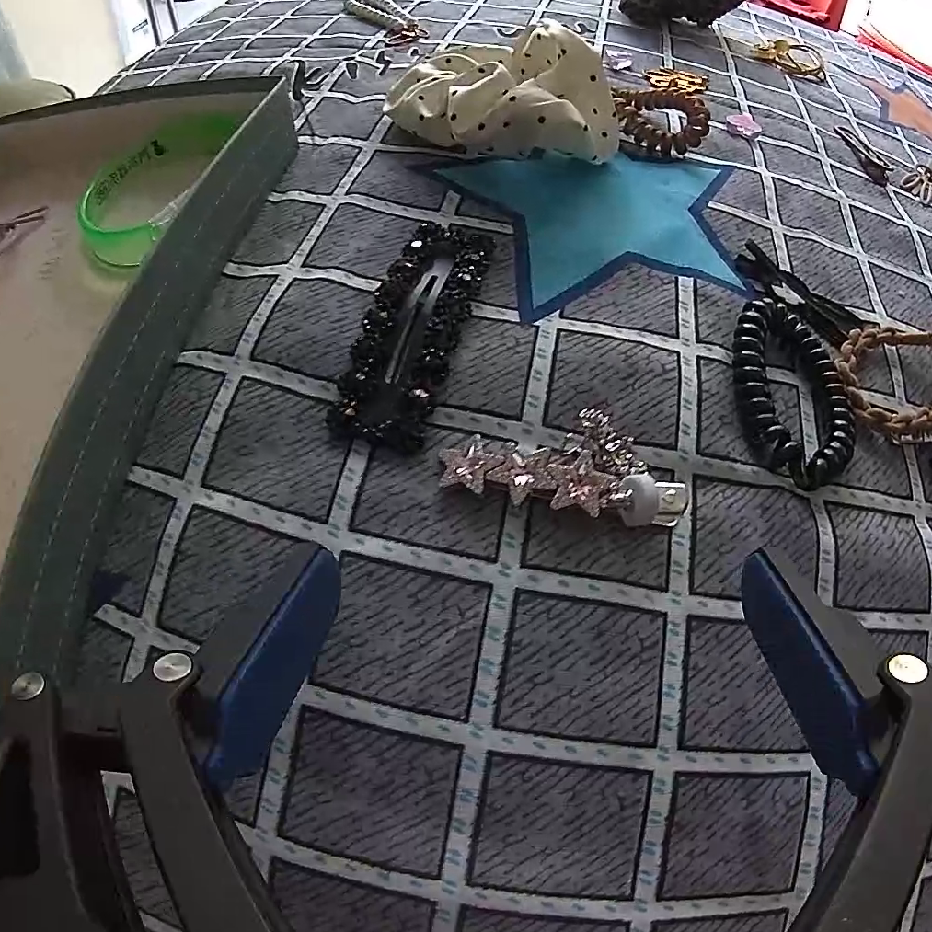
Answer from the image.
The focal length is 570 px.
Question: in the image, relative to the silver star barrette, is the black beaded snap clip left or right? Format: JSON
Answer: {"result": "left"}

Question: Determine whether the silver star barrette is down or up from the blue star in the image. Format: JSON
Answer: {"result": "down"}

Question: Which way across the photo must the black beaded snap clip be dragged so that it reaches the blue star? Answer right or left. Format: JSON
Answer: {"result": "right"}

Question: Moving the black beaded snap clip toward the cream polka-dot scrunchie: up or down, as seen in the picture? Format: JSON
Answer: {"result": "up"}

